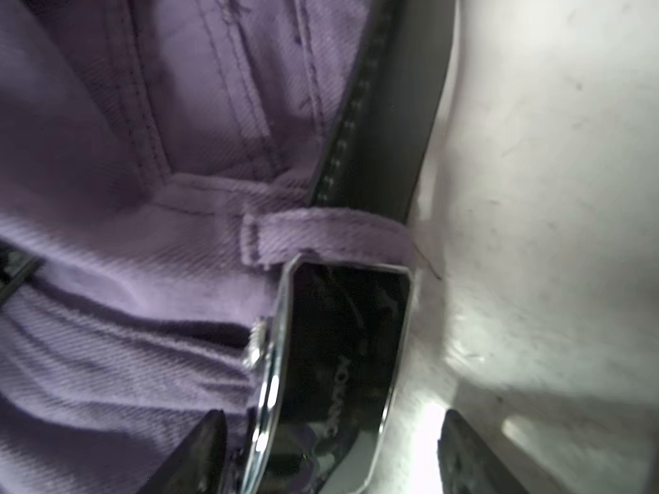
1. What distance separates point (163, 482) from point (307, 363) in cm?
4 centimetres
2. How far away does point (657, 463) sit from the point where this was shot in cm?
7 centimetres
3. I'd like to know the distance between point (277, 374) and point (601, 244). Measure in cm.
8 centimetres
4. What is the distance between the camera and point (163, 482) in cm?
7 centimetres
5. camera to point (307, 363) distance pls
Measure in cm.
8 centimetres
6. Find the distance between point (406, 286) and the camera. Measure in cm.
8 centimetres
7. What's the distance to point (637, 96) from the camera position in cm?
7 centimetres
8. Estimate the true distance between point (406, 286) and point (637, 96). Measure in cm.
6 centimetres
